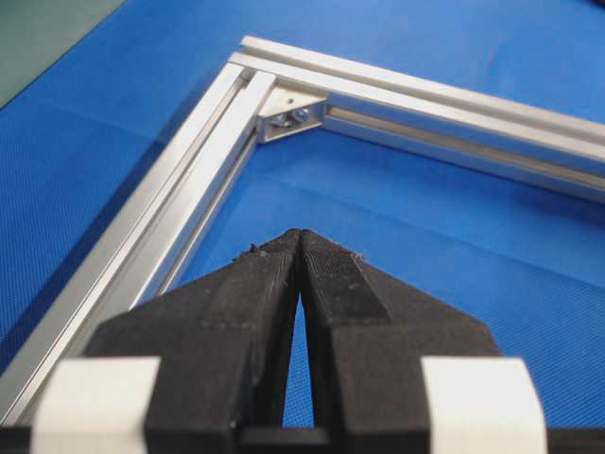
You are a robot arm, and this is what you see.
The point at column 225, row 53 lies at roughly 38.1 centimetres from the camera.
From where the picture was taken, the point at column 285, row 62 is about 34.4 centimetres away.
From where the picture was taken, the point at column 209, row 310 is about 8.5 centimetres away.
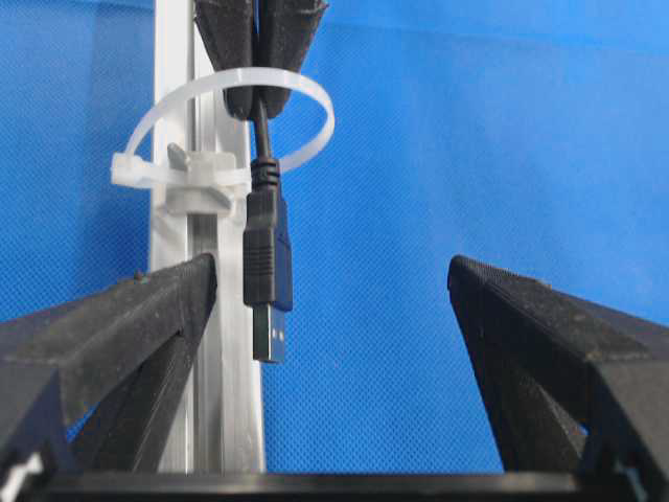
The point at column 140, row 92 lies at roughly 23.9 centimetres from the camera.
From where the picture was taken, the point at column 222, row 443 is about 17.2 centimetres away.
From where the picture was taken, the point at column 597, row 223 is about 25.1 centimetres away.
